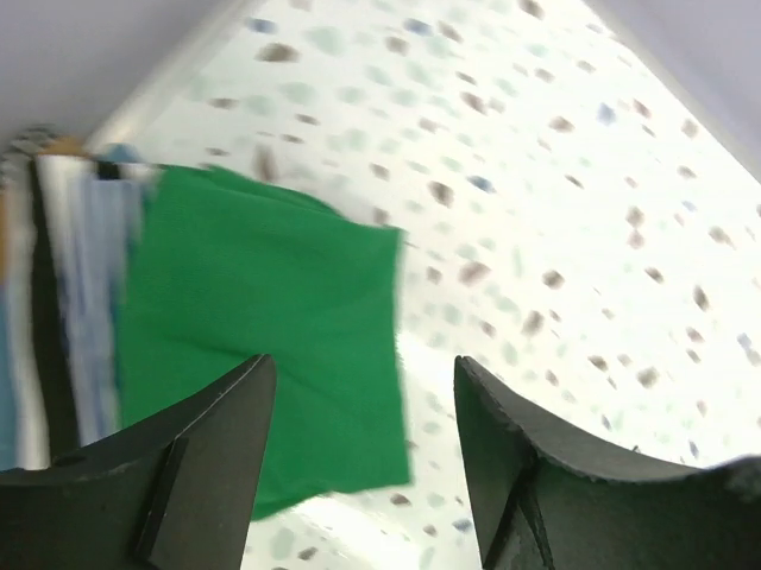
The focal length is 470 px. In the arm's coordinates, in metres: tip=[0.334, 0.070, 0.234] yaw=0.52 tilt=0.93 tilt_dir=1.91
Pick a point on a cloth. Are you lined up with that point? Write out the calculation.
Cloth: pixel (246, 267)
Where the gripper would land if lowered straight down: (313, 341)
Gap right in the image ≈ -0.042 m
Gap up in the image ≈ 0.046 m
Image right, in the arm's axes = (cos(yaw), sin(yaw)) = (cos(0.52), sin(0.52)) = (0.868, 0.497)
Image up, in the arm's axes = (-sin(yaw), cos(yaw)) = (-0.497, 0.868)
Move = gap right * image right + gap up * image up = -0.042 * (0.868, 0.497) + 0.046 * (-0.497, 0.868) = (-0.059, 0.019) m
Goal = tip + move = (0.334, 0.070) + (-0.059, 0.019) = (0.275, 0.089) m
Distance to move = sqrt((-0.059)^2 + 0.019^2) = 0.062 m
Lined up (within 0.02 m)? 0.062 >= 0.02, so no
